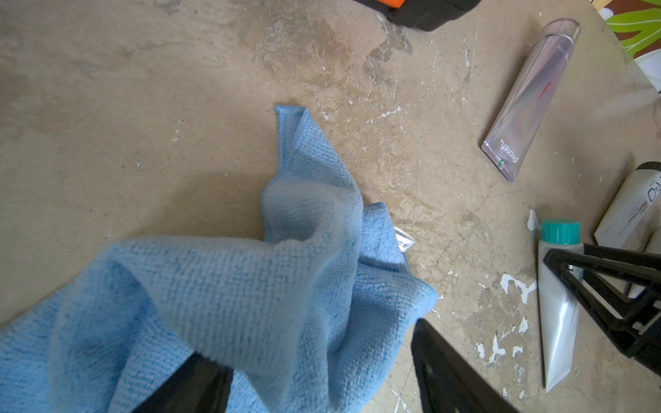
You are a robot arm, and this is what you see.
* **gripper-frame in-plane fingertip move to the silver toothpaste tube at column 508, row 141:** right 0.17 meters / up 0.04 meters
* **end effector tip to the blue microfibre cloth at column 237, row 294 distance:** 0.04 meters
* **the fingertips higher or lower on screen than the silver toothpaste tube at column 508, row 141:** lower
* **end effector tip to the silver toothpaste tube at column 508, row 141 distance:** 0.23 meters
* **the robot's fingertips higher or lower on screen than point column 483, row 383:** higher
